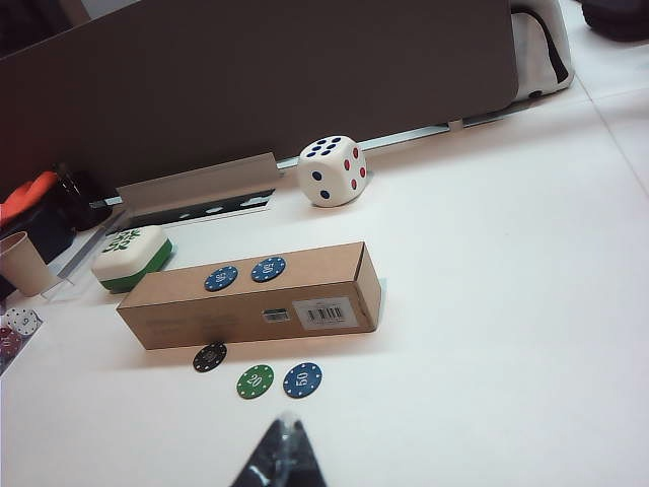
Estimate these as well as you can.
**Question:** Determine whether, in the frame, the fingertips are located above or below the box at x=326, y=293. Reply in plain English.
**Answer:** In the frame, the fingertips are below the box at x=326, y=293.

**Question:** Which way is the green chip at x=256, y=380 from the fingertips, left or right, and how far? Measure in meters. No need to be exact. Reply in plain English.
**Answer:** The arm's lateral step to align the jaws with the green chip at x=256, y=380 is 0.07 m to the left.

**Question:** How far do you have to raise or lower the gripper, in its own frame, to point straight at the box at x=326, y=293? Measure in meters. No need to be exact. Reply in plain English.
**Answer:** The up/down offset of the box at x=326, y=293 from the tool axis, in gripper coordinates, is 0.19 m down.

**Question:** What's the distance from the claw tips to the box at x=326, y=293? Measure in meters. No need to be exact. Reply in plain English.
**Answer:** The straight-line distance between the gripper tips and the box at x=326, y=293 is 0.35 m.

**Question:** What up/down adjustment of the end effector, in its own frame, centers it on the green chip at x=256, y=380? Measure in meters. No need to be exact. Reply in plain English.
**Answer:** For the arm to point straight at the green chip at x=256, y=380, its up/down shift in the tool frame is 0.28 m down.

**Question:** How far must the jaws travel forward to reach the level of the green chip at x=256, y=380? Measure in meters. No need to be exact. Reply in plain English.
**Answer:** The approach depth from the fingertips to the green chip at x=256, y=380 is about 0.26 m.

